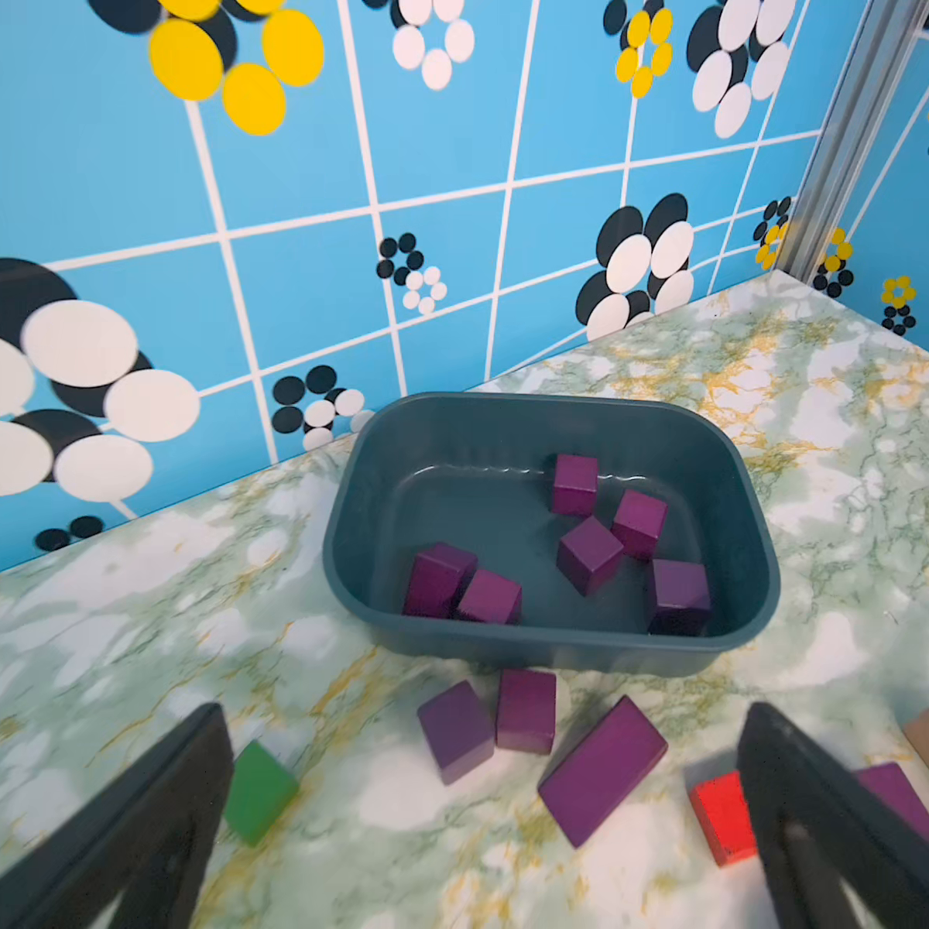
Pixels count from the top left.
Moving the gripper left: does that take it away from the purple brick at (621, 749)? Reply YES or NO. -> YES
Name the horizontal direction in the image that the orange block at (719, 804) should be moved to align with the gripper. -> left
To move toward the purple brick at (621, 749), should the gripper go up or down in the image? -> down
